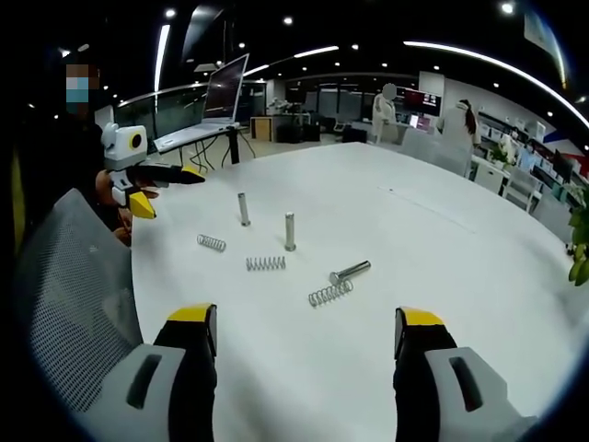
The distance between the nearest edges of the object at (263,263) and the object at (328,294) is 56 millimetres.
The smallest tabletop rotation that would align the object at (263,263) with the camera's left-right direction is 3°.
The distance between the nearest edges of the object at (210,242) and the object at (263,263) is 50 millimetres.
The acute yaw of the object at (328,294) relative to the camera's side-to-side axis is 21°.
